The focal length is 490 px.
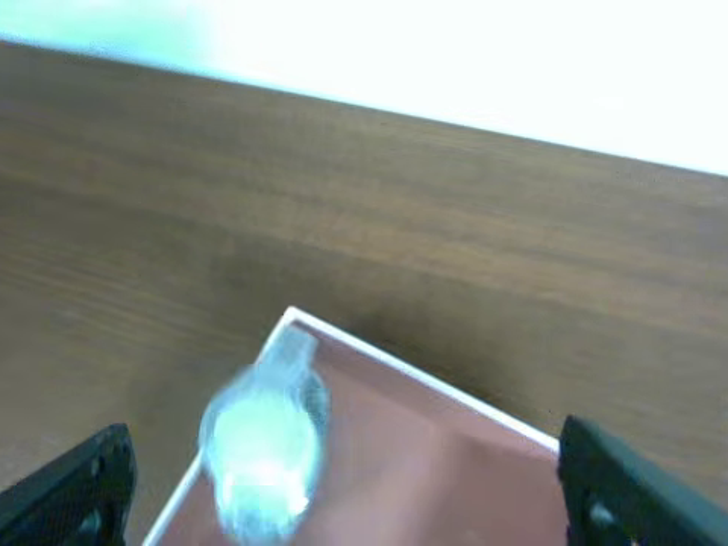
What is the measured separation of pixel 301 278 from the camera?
14.76 inches

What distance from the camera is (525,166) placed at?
423 millimetres

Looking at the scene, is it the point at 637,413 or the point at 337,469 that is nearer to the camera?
the point at 337,469

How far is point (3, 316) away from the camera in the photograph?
35.5 centimetres

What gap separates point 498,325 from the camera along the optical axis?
1.192 feet

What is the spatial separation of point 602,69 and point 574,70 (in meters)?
0.019

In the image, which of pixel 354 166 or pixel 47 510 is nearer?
pixel 47 510

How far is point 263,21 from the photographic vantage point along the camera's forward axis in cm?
39.0

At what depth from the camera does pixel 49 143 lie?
425 millimetres

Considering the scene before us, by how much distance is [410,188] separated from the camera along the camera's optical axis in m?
0.411

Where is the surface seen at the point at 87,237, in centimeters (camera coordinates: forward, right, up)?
(38.6, -22.7, 2.9)

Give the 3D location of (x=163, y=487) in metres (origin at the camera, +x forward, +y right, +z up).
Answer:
(0.311, -0.131, -0.140)

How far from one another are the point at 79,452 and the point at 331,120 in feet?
1.312

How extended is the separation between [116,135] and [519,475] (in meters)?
0.425

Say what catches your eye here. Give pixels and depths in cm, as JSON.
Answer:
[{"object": "container", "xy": [455, 486], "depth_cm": 31.5}, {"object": "pale pump bottle", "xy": [260, 446], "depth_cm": 16.5}, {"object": "bright wall", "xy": [455, 44], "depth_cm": 37.0}]

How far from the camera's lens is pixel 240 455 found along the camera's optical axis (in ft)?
0.535

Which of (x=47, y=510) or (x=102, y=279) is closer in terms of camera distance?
(x=47, y=510)

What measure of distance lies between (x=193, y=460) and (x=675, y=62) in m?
0.419
